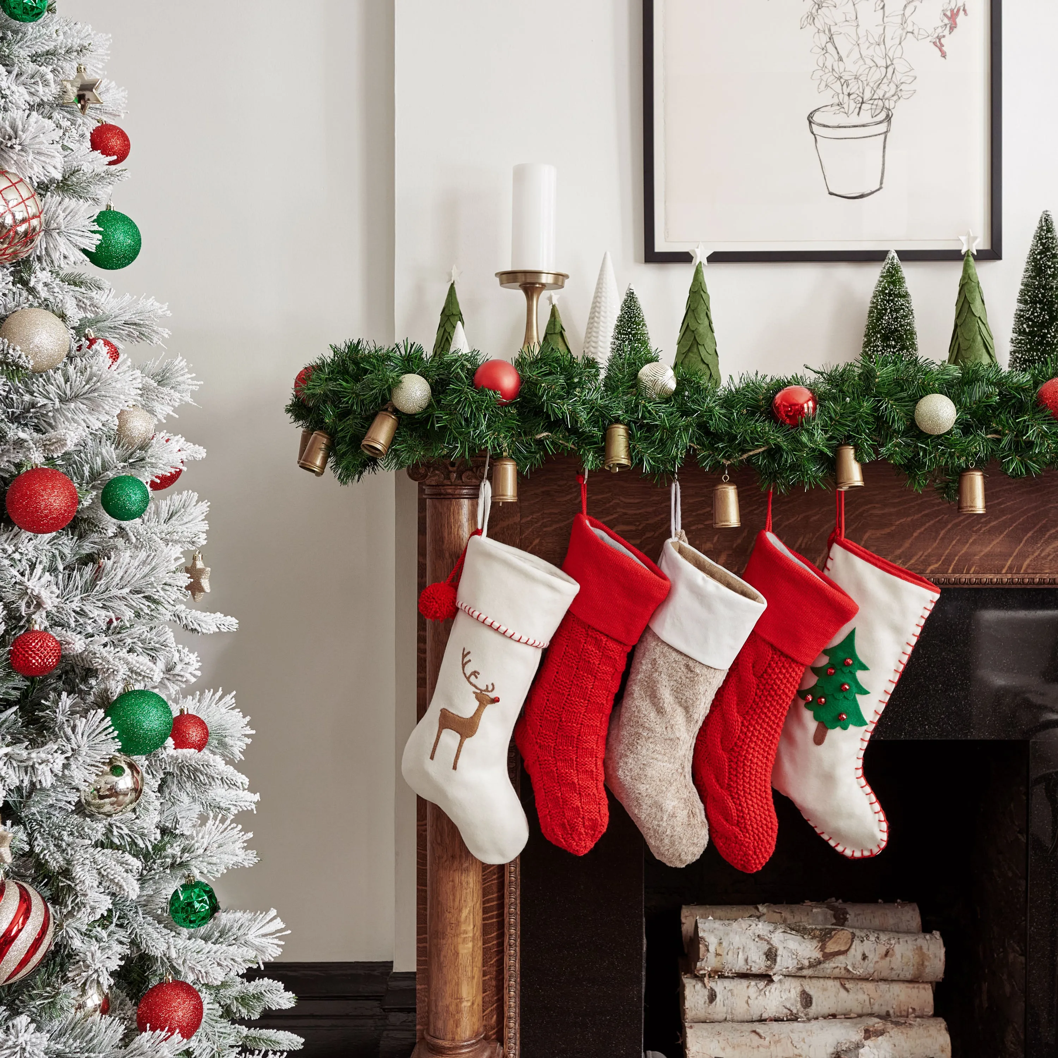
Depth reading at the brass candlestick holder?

about 185 centimeters

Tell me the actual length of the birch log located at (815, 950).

about 41 centimeters

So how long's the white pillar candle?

about 17 centimeters

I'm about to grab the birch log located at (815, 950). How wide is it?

about 8 centimeters

